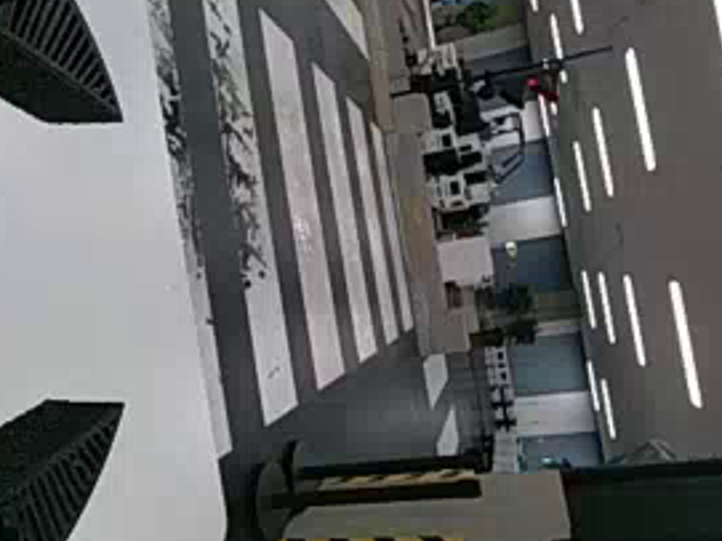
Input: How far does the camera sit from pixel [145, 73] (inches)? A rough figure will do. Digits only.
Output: 27
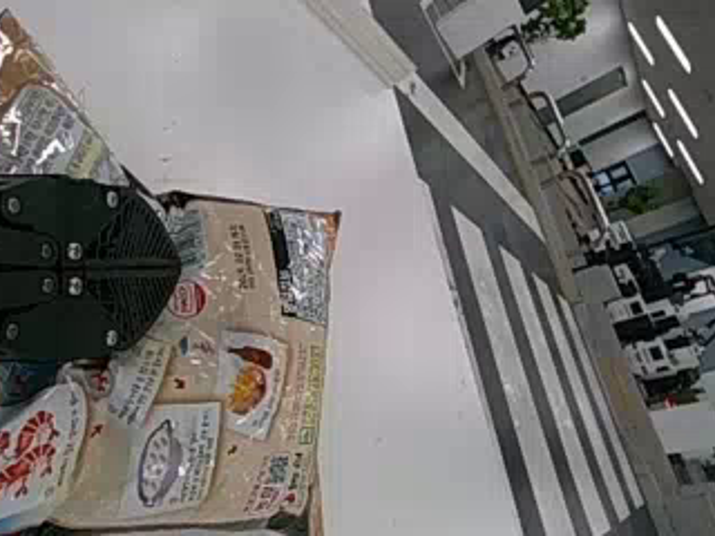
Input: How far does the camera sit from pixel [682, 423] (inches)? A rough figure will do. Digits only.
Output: 289
